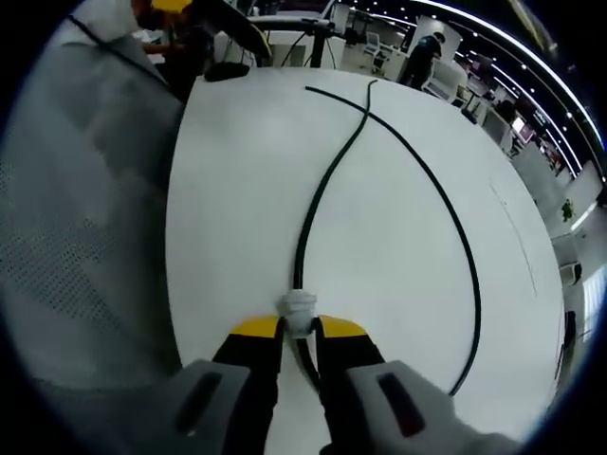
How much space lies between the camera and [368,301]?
0.463ft

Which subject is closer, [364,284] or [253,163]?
[364,284]

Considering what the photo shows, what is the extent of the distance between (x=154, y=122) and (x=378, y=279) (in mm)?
322

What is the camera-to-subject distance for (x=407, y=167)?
23.5 centimetres

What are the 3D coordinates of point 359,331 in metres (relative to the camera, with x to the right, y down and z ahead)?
(0.028, 0.050, 0.087)

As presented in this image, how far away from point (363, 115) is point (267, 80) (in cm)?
21.0

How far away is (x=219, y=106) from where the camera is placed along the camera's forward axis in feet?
0.822

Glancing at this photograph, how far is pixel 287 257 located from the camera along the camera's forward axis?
0.493 ft

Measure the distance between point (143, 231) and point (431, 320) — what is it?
0.270 metres

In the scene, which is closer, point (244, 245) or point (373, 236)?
point (244, 245)

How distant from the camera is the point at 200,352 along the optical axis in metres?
0.104

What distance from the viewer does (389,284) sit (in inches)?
5.92

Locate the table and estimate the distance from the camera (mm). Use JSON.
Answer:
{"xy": [229, 190], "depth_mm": 173}

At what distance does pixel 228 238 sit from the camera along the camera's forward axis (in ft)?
0.493

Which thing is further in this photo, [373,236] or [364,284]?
[373,236]

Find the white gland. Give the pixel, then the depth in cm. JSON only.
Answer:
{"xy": [299, 305], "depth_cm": 11.6}

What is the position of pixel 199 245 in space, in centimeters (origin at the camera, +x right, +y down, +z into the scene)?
(-8.2, 1.3, 14.4)

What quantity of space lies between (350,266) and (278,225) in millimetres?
67

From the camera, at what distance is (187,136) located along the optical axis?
206 millimetres
